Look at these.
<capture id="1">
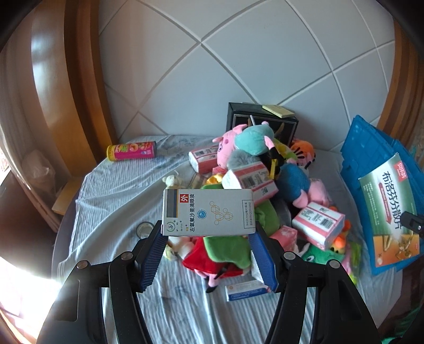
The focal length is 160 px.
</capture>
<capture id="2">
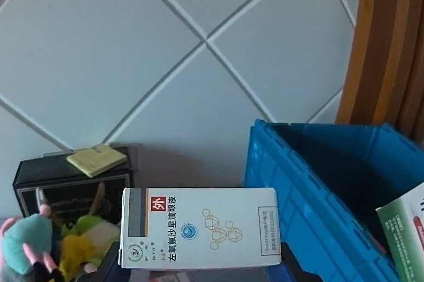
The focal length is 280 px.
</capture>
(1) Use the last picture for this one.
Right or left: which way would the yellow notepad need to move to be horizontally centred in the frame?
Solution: right
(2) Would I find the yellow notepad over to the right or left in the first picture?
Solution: right
